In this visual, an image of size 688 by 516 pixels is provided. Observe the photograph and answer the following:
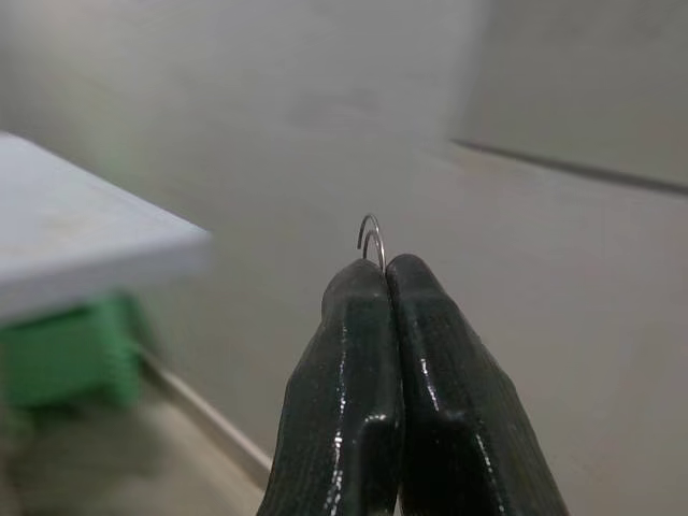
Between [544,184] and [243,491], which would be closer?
[544,184]

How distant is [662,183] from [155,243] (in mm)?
519

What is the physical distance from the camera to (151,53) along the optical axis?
0.901 meters

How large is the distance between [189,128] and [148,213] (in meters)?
0.409

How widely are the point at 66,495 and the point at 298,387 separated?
44.05 inches

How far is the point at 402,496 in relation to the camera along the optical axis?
63 mm

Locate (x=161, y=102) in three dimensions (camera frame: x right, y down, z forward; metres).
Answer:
(-0.379, -0.321, 0.914)

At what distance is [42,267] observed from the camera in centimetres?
40.0

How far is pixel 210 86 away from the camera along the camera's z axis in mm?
832

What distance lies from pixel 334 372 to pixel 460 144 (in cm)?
51.9

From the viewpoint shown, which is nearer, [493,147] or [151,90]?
[493,147]

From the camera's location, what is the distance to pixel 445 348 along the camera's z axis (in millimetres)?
65

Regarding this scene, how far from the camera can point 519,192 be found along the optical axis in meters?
0.504

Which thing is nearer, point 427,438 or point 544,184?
point 427,438

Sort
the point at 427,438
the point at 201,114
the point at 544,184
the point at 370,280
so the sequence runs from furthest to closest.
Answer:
1. the point at 201,114
2. the point at 544,184
3. the point at 370,280
4. the point at 427,438

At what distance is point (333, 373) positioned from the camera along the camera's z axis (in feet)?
0.199

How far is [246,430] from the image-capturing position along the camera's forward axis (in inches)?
38.57

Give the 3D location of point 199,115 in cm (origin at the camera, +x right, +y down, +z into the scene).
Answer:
(-28.2, -27.6, 86.0)

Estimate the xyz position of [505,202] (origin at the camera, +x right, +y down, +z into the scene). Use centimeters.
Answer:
(19.4, -6.2, 51.6)

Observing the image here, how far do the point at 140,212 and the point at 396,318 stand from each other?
0.535m

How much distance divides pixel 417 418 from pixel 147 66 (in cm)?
104.4

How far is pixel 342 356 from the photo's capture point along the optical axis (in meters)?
0.062

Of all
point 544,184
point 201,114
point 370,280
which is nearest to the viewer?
point 370,280
